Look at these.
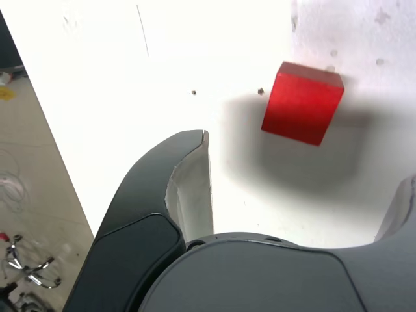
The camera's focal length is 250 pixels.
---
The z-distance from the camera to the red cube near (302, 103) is 6.2 in.
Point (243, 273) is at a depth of 2.1 in.
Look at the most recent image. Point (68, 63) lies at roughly 10.0 in from the camera.
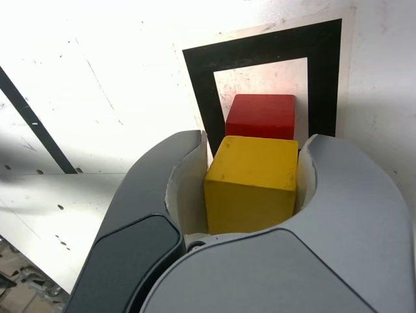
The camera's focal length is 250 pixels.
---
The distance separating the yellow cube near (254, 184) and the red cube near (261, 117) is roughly 2.5 in.
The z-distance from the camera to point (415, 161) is 7.1 in.
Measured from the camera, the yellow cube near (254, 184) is 4.2 in away.
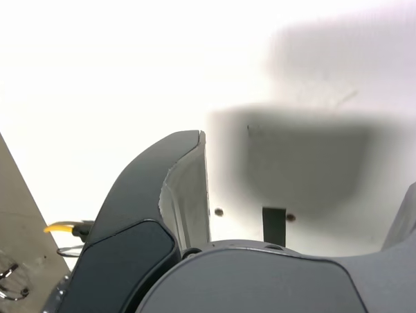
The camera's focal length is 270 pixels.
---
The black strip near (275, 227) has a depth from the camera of 9.7 in.
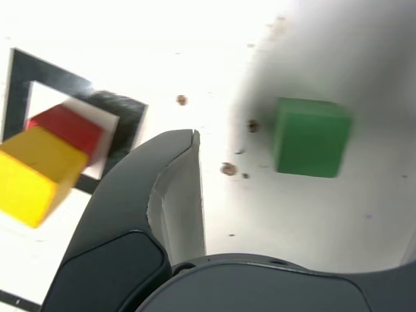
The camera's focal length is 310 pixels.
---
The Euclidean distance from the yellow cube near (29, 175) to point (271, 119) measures 6.4 in.
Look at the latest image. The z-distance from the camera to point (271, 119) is 8.9 in.
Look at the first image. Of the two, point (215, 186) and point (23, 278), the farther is point (23, 278).
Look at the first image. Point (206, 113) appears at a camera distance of 9.0 in.
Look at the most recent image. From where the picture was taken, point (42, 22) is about 8.3 in away.
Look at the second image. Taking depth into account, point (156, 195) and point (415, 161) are 7.7 in apart.
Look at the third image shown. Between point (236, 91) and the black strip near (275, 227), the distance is 5.1 in.
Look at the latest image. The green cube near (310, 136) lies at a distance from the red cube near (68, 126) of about 6.5 in.
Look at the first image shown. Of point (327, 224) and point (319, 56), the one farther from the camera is point (327, 224).
